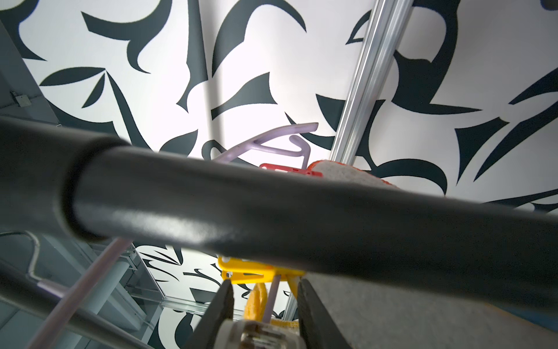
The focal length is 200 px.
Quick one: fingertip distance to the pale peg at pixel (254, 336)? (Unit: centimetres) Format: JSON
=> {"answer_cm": 2.9}
